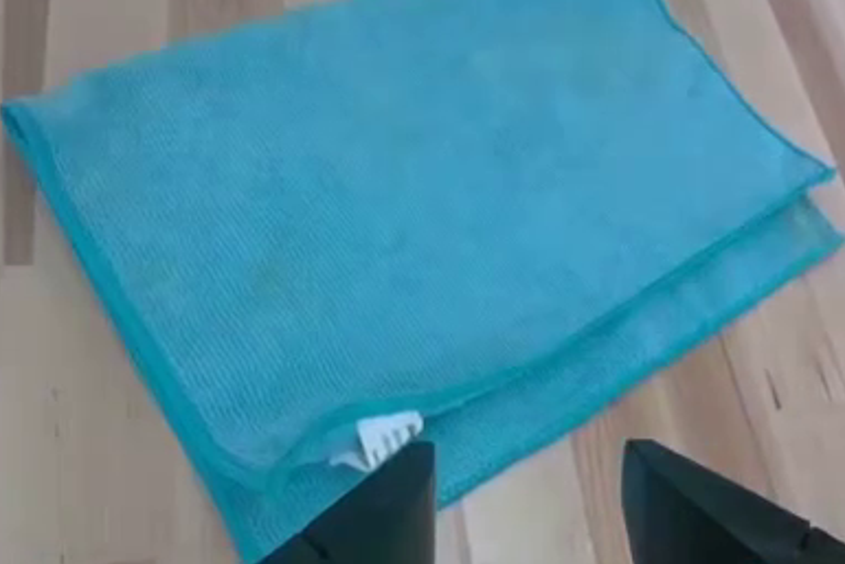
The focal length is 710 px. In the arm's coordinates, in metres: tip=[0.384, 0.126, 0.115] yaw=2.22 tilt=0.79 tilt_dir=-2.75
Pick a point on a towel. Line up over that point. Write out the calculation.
Towel: at (418, 209)
Where the gripper would land: (389, 556)
Offset right in the image ≈ 0.007 m
Offset up in the image ≈ 0.132 m
Image right, in the arm's axes = (cos(yaw), sin(yaw)) = (cos(2.22), sin(2.22)) = (-0.605, 0.797)
Image up, in the arm's axes = (-sin(yaw), cos(yaw)) = (-0.797, -0.605)
Move = offset right · image right + offset up · image up = 0.007 · (-0.605, 0.797) + 0.132 · (-0.797, -0.605) = (-0.109, -0.074) m
Goal = tip + move = (0.384, 0.126) + (-0.109, -0.074) = (0.275, 0.052) m
Length of the move = √((-0.109)² + (-0.074)²) = 0.132 m
Lined up before the move (within 0.02 m)? 0.132 ≥ 0.02, so no
